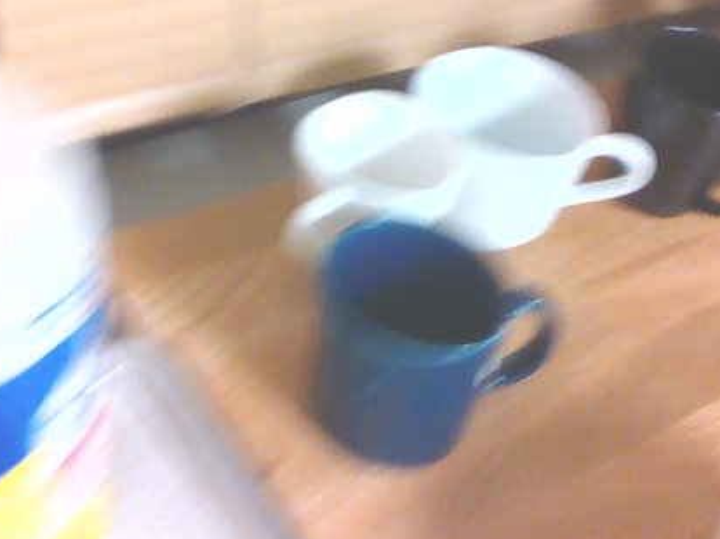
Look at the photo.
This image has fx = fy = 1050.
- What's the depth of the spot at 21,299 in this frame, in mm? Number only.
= 286
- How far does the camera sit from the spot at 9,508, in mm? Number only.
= 341
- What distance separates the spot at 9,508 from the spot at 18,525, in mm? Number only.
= 12
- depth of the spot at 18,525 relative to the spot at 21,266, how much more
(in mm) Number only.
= 69
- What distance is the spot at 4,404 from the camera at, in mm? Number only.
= 306
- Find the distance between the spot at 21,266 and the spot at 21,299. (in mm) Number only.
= 10
